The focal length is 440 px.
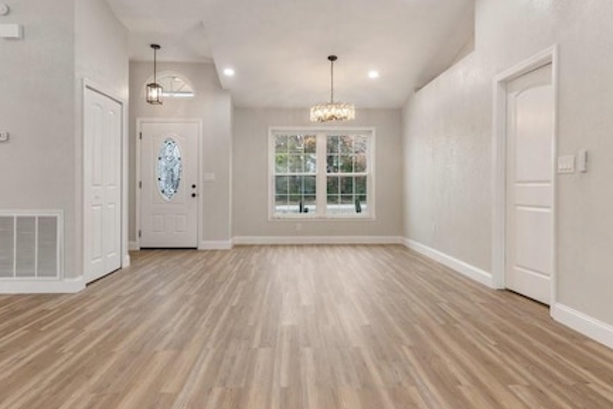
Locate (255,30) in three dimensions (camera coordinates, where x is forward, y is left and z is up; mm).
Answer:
(5889, 690, 2359)

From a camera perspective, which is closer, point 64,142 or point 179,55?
point 64,142

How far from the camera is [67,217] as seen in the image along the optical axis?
4461mm

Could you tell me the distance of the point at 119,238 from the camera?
18.8 feet

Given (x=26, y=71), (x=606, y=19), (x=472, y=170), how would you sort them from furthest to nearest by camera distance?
(x=472, y=170)
(x=26, y=71)
(x=606, y=19)

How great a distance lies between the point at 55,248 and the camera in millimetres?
4438

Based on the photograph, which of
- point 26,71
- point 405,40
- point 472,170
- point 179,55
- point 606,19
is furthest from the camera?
point 179,55

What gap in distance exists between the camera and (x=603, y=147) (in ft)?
9.89

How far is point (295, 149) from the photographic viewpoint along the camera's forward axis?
8.68 metres

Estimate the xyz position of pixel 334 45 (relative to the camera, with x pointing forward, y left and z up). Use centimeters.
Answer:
(631, -41, 230)

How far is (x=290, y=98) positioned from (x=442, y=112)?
2956mm

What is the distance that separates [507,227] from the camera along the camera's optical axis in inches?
177

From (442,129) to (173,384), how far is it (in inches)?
200

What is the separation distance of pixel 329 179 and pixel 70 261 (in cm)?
520

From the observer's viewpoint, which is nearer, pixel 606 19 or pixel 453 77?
pixel 606 19

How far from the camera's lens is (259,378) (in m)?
2.42

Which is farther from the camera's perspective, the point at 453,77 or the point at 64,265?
the point at 453,77

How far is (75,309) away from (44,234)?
107 cm

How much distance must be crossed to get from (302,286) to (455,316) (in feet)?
5.55

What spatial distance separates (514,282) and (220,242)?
16.1ft

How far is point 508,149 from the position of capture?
4464 mm

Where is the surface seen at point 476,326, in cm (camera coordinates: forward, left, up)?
(336, -127, -91)

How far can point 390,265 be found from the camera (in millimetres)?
6110
